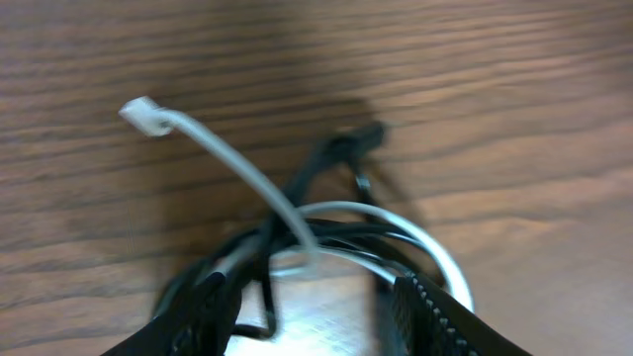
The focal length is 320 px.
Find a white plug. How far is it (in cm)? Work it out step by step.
Pixel: (139, 112)
Opposite edges: (128, 102), (168, 132)
Size in pixels = sqrt((168 - 128)**2 + (132 - 102)**2) = 50 px
True size ~ 1.9 cm
Distance = focal length * true size / size in pixels = 320 * 1.9 / 50 = 12.2 cm
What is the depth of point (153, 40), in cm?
12.9
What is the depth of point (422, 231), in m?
0.149
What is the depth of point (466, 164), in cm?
15.9
